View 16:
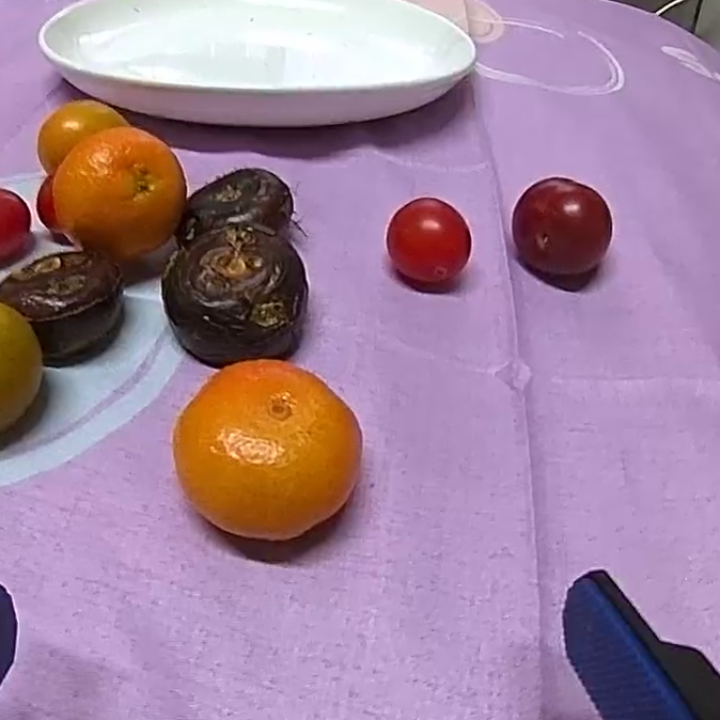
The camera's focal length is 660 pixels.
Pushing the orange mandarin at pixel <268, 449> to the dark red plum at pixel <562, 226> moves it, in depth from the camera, farther
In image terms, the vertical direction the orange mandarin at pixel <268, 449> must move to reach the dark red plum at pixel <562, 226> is up.
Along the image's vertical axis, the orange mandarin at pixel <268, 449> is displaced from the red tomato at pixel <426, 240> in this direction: down.
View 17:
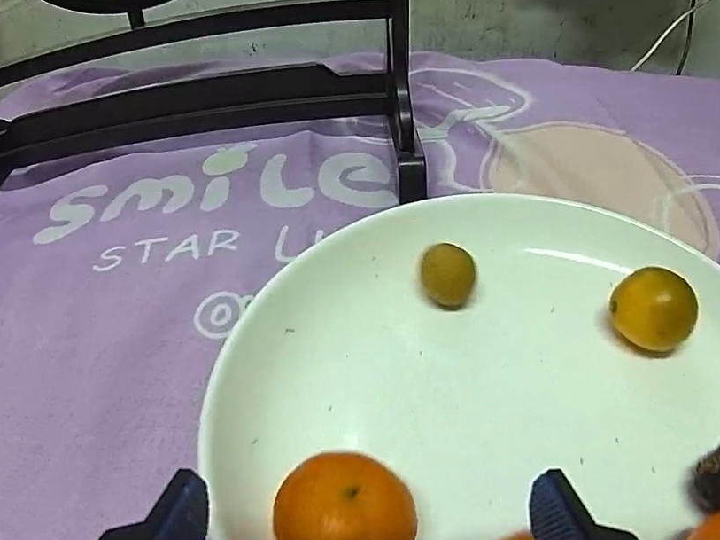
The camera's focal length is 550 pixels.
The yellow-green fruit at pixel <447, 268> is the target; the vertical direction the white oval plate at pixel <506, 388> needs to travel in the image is up.
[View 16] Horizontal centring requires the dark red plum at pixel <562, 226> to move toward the left.
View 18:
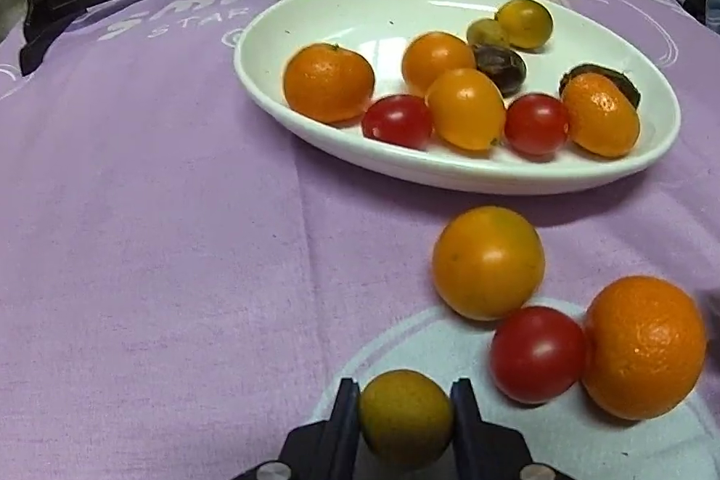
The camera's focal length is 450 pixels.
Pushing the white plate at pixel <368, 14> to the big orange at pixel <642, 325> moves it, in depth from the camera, closer
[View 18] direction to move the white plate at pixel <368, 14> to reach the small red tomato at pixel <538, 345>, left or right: right
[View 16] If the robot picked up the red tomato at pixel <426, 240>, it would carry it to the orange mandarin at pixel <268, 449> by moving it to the left in the frame.
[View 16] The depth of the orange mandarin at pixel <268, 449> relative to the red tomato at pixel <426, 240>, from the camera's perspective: closer.
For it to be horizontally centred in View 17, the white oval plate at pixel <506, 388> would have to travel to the left.
